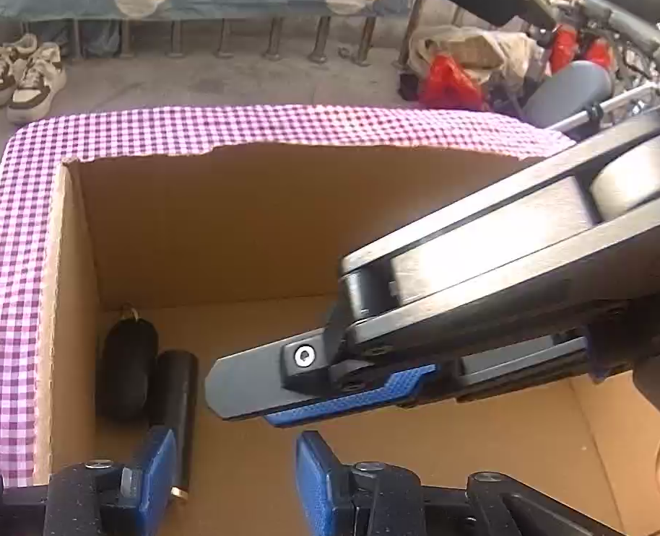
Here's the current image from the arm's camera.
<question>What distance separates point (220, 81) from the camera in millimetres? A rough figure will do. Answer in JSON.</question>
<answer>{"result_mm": 1378}</answer>
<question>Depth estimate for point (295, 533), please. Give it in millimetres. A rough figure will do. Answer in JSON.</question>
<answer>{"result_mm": 231}</answer>
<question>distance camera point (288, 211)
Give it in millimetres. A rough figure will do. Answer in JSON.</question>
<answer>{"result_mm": 272}</answer>
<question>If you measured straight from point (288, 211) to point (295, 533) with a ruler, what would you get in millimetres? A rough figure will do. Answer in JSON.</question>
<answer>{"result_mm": 157}</answer>
